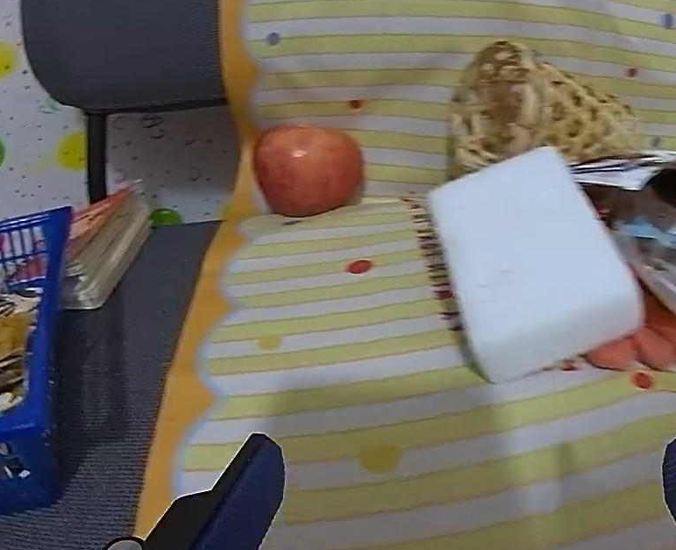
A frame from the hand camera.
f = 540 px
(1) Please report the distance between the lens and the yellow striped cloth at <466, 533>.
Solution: 159 millimeters.
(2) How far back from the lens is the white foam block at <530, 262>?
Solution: 206 millimeters.
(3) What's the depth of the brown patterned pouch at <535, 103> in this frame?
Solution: 297 millimeters.
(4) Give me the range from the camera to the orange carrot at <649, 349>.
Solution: 195 millimeters.
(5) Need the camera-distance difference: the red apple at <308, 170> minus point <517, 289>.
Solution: 159 millimeters.
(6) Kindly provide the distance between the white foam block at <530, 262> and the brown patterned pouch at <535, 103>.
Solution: 141 millimeters.
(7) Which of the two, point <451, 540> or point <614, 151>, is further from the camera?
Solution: Point <614, 151>.
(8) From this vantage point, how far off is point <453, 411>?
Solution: 205 millimeters.
